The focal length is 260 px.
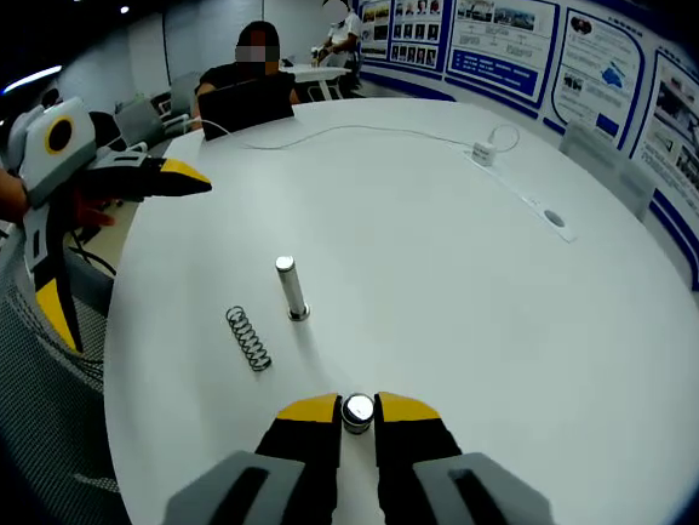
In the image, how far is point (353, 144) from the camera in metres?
0.412

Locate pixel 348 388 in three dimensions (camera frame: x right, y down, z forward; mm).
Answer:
(-1, 82, 152)

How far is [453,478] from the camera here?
0.137 feet

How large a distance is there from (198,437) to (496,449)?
7.98 inches

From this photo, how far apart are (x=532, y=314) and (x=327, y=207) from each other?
0.789ft

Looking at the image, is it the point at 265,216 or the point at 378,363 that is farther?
the point at 265,216

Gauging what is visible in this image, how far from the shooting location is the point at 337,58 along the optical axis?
194.3 centimetres

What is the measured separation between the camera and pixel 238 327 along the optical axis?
0.560 ft

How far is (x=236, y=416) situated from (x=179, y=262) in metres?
0.171

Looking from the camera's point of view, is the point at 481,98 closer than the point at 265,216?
No

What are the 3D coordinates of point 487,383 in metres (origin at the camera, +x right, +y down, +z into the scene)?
(0.099, 0.087, 0.149)

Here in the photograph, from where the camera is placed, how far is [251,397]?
14.4cm

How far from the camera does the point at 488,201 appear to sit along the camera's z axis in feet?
1.009

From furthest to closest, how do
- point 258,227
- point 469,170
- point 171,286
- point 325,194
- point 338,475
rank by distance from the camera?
1. point 469,170
2. point 325,194
3. point 258,227
4. point 171,286
5. point 338,475

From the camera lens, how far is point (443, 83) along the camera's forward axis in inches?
84.94

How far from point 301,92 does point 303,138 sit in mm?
1990

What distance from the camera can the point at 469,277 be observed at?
217mm

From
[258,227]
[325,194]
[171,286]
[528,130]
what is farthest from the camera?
[528,130]

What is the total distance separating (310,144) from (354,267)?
294 mm

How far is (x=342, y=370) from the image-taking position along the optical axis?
160 mm

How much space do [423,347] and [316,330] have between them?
0.259ft

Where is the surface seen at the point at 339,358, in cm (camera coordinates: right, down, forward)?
(-0.7, 6.6, 16.7)
